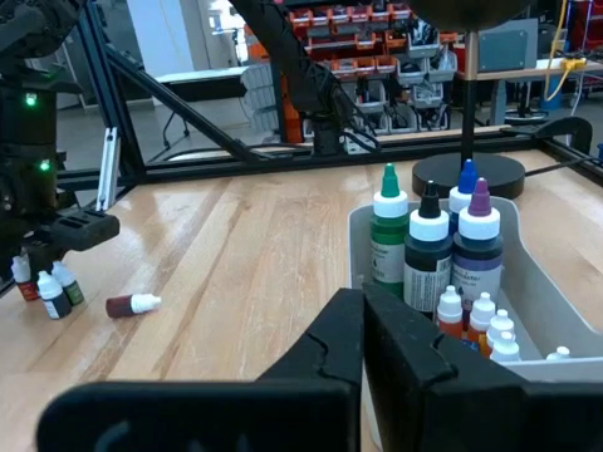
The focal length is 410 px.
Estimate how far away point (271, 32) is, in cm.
56.7
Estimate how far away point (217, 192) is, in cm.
65.5
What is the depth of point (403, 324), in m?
0.08
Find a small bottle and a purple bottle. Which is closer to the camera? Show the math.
Small bottle: pixel (63, 275), depth ≈ 39.6 cm
Purple bottle: pixel (476, 239), depth ≈ 28.0 cm
Depths: 28.0 < 39.6
Closer: purple bottle
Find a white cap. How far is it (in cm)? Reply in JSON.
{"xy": [508, 349], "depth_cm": 24.6}
